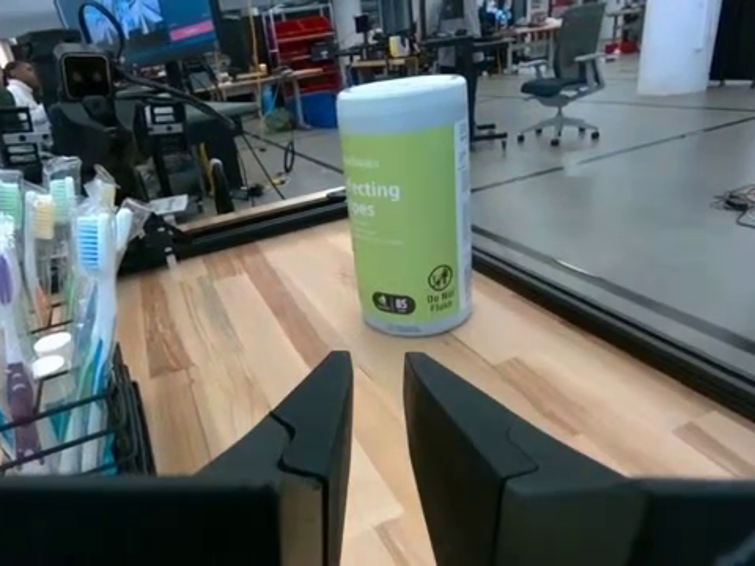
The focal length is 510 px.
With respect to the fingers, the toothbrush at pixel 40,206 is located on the left.
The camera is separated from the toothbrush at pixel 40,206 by 319mm.
